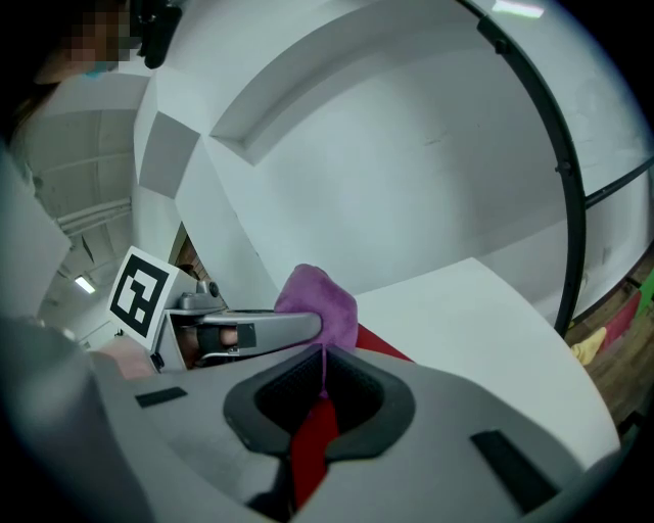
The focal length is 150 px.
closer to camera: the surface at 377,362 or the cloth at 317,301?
Measured from the camera, the closer of the surface at 377,362 and the cloth at 317,301 is the surface at 377,362.
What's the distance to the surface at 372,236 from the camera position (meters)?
Along the camera's viewing axis, the surface at 372,236 is 0.485 m out.
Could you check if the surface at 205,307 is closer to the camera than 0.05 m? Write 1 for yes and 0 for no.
0
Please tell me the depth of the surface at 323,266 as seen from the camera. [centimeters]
The range from the camera to the surface at 323,266 is 58.8 cm.
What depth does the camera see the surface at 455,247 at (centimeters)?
The camera is separated from the surface at 455,247 by 40.2 cm.
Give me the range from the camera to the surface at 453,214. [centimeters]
The estimated depth of the surface at 453,214 from the camera is 37.1 cm.
